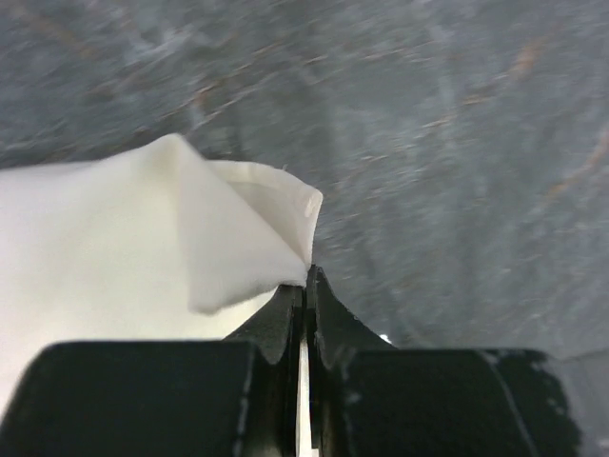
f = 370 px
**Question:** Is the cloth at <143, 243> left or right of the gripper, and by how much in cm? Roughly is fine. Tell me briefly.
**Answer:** 7 centimetres to the left.

